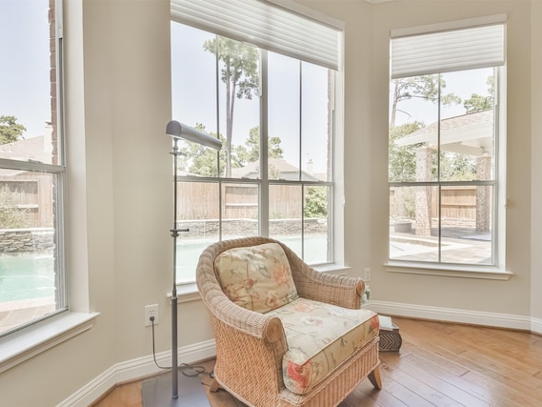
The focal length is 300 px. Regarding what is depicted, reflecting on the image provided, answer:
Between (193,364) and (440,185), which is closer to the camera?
(193,364)

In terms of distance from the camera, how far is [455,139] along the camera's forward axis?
2.82m

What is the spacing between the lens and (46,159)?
1518 mm

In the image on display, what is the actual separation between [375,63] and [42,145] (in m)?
2.78

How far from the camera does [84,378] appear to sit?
155 centimetres

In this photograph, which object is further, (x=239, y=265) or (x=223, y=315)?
(x=239, y=265)

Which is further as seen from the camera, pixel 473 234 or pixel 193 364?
pixel 473 234

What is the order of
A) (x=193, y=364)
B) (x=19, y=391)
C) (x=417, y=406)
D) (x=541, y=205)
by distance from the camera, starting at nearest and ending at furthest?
(x=19, y=391) → (x=417, y=406) → (x=193, y=364) → (x=541, y=205)

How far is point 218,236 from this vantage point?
2.22m

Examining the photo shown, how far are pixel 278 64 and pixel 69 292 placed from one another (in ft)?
7.23

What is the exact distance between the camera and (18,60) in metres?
1.36

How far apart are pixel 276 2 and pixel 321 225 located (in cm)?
188

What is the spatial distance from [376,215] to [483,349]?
1282 mm

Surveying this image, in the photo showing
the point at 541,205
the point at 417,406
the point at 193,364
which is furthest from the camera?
the point at 541,205

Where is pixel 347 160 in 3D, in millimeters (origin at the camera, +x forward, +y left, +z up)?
(2796, -699, 396)

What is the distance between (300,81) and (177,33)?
1080 millimetres

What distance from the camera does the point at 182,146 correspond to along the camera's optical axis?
2.07m

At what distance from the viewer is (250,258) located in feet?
5.85

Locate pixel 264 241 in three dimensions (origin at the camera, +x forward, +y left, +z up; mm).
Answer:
(2070, 50, -264)

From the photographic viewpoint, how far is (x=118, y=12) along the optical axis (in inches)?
67.7

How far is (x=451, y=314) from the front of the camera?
2.78m

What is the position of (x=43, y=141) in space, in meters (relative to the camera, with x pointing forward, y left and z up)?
(1.50, 1.18, 0.32)

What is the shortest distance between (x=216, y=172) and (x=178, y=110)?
0.51 m
